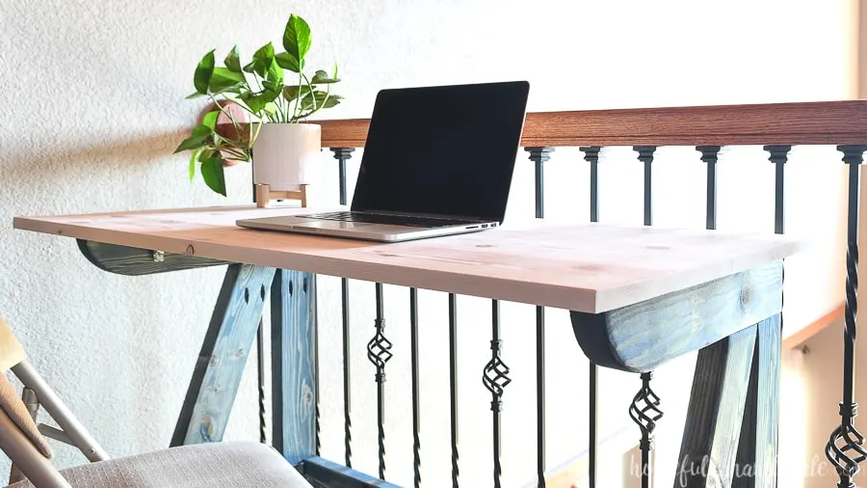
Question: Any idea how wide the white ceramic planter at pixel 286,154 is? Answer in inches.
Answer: 5.2

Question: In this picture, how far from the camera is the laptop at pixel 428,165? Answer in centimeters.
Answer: 204.7

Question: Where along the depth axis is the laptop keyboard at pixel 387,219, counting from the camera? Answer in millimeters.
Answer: 1954

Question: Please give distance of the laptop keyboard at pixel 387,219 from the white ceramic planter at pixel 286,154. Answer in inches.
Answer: 14.8

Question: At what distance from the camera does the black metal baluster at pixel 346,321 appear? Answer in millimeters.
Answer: 2675

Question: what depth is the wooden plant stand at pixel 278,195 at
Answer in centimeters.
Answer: 230.7

